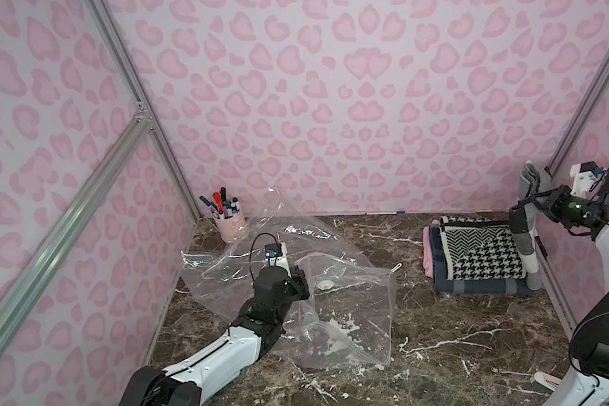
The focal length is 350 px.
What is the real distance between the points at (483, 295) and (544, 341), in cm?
19.0
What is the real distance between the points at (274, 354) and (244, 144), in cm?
62.1
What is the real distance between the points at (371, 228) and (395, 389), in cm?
53.4
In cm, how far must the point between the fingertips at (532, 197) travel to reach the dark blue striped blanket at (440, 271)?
31.0
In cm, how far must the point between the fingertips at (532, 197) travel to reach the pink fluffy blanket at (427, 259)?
33.5
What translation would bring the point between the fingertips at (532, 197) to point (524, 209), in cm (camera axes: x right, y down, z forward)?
-4.7, 3.6, -5.2
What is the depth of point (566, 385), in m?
0.586
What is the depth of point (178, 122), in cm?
100.6
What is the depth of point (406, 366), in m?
0.890
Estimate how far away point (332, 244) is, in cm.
112.1
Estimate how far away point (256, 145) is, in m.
1.066
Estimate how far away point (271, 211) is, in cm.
114.5
